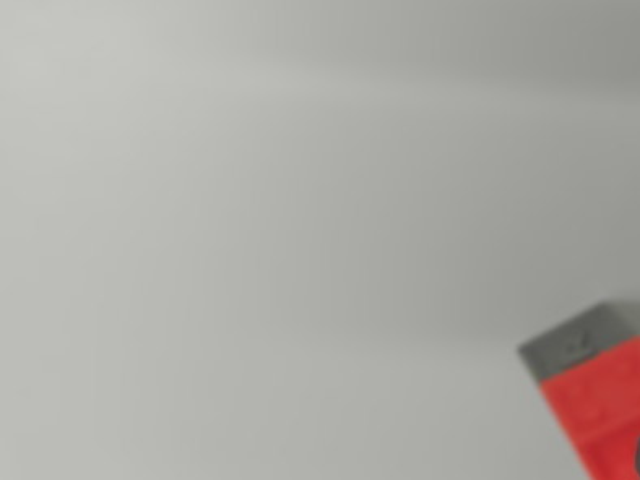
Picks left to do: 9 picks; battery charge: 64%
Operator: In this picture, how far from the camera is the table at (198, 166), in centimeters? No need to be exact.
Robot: 43 centimeters
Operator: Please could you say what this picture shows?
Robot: It shows a blurry view of a plain grey surface with part of a red and dark grey object in the lower right corner.
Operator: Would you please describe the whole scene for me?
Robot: Most of the view is a plain, pale grey surface with soft shading that gets darker towards the upper right. A red object with a dark grey end is partly in view at the lower right, cut off by the edge of the photo. The picture is somewhat blurry.
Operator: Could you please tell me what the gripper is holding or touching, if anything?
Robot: No gripper can be seen in this photo, so nothing is visibly being held or touched.
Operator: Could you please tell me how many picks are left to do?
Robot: 9 picks
